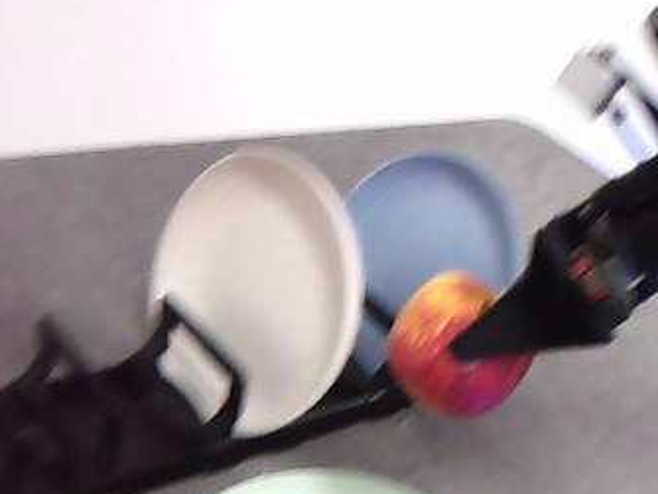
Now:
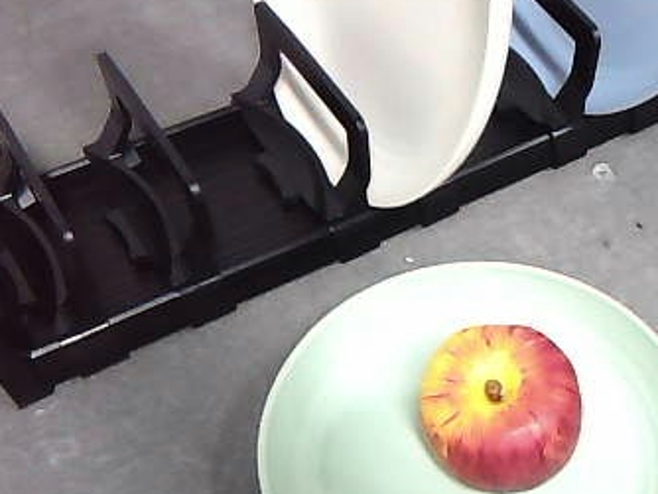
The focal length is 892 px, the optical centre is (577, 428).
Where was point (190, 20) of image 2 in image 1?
[89, 305]
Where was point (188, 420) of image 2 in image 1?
out of view
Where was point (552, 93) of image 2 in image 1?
[371, 372]
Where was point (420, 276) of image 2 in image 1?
[278, 479]
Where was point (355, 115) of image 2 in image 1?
[239, 368]
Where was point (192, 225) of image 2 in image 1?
[100, 437]
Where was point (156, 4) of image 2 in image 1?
[61, 292]
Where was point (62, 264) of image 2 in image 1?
out of view
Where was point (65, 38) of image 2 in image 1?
out of view
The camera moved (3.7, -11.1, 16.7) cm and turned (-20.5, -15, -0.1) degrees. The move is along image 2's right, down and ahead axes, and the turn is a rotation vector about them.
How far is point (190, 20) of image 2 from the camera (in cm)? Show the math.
In image 1: (89, 305)
Lens distortion: small
Without the rotation = (89, 305) rotated by (20.5, 15, 0.1) degrees = (325, -22)
Disparity in x = 325 − 190 = 135 px
Pixels from centre = 325 − 577 = -252 px
Depth = (focal length × move right − pixels from centre × move ahead) / disparity = (892 × 3.7 − (-252) × 16.7) / 135 = (3300.4 − (-4208.4)) / 135 = 7508.8 / 135 = 55.6 cm
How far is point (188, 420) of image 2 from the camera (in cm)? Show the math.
In image 1: out of view, so can't triangulate
Estimated depth ≈ 42.1 cm
